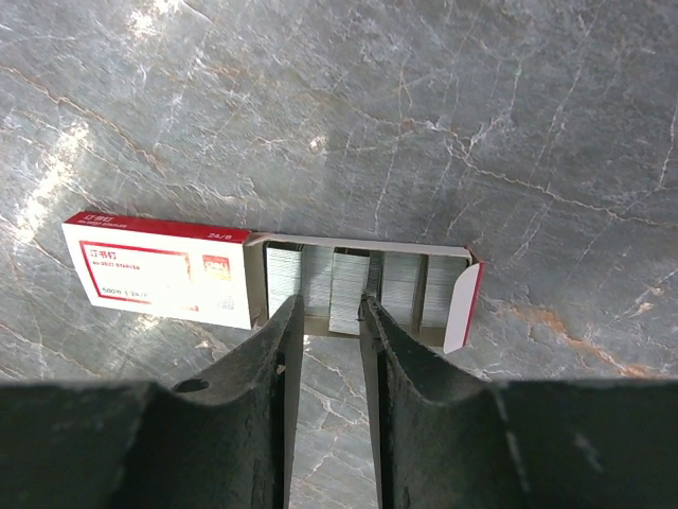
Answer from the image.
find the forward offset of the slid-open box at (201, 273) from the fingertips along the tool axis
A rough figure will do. Around 1 centimeter forward.
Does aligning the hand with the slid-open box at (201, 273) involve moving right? no
